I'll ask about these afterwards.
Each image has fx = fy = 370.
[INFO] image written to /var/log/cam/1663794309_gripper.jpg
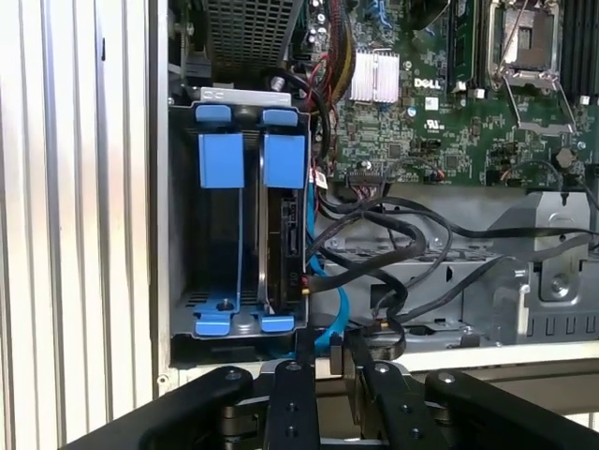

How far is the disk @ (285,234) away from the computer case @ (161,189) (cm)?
6.5 cm
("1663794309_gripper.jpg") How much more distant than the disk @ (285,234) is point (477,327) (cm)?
5.8 cm
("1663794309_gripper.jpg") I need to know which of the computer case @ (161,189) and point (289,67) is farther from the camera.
Point (289,67)
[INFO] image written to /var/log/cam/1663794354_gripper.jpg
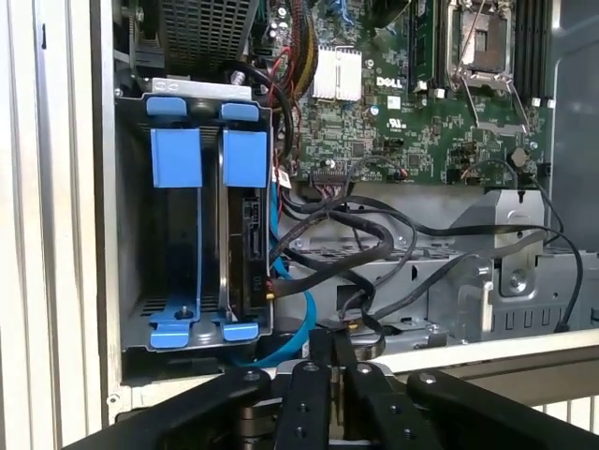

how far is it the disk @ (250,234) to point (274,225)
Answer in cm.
6.3 cm
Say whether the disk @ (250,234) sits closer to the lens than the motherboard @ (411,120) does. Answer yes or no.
Yes
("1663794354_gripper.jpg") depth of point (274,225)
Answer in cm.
24.4 cm
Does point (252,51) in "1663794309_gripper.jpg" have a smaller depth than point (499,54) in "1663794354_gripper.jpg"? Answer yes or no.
Yes
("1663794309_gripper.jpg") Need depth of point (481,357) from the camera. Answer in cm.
20.0 cm
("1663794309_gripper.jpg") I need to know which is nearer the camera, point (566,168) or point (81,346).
Point (81,346)
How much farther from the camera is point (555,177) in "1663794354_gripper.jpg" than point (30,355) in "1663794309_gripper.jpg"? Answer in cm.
8.9 cm
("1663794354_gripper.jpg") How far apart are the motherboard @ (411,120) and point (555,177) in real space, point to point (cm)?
18.4 cm
